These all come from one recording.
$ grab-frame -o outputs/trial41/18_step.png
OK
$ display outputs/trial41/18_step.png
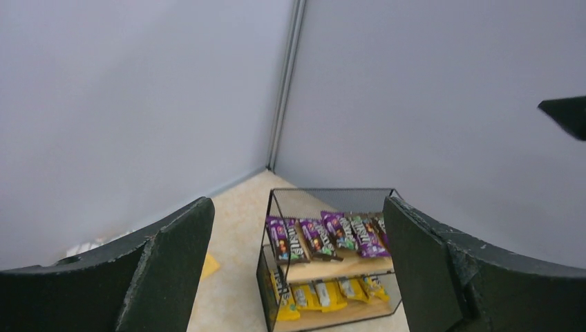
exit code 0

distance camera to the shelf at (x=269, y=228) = 595 millimeters
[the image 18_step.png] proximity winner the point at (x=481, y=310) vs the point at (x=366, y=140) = the point at (x=481, y=310)
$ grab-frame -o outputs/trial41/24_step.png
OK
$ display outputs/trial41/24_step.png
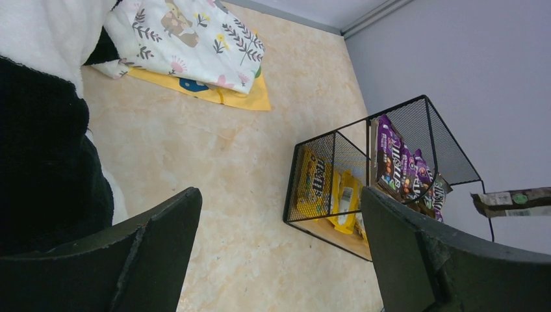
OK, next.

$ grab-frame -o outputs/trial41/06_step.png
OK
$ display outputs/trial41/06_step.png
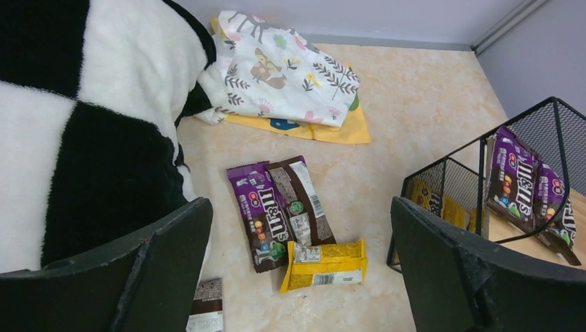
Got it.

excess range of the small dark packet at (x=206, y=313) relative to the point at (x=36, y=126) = 141 millimeters
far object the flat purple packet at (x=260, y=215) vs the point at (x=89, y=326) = the flat purple packet at (x=260, y=215)
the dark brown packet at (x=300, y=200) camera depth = 428 millimeters
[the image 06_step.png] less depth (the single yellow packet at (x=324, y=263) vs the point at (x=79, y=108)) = the point at (x=79, y=108)
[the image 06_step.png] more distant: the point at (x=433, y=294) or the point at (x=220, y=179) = the point at (x=220, y=179)
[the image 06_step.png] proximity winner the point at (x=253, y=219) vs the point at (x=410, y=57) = the point at (x=253, y=219)
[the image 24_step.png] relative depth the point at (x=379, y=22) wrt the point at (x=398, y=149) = 401 millimeters
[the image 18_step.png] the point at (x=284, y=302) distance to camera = 624 millimeters
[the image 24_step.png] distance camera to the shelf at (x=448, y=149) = 489 millimeters
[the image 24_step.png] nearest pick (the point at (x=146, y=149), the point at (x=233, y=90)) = the point at (x=146, y=149)
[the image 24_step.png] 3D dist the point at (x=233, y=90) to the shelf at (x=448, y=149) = 384 millimeters
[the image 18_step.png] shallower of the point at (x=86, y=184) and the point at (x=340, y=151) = the point at (x=86, y=184)
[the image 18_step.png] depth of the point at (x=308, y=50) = 940 millimeters
